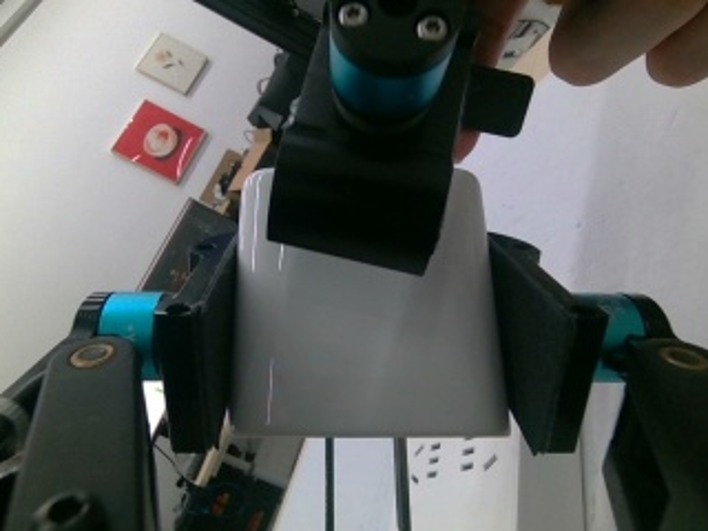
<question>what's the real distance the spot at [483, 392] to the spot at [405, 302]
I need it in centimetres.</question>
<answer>2.2 centimetres</answer>
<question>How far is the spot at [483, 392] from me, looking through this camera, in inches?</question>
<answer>3.6 inches</answer>
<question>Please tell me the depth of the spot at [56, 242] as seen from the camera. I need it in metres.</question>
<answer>2.963 metres</answer>
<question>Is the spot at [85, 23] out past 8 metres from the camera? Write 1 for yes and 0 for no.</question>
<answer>0</answer>
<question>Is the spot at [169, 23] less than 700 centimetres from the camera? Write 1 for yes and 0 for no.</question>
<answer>1</answer>
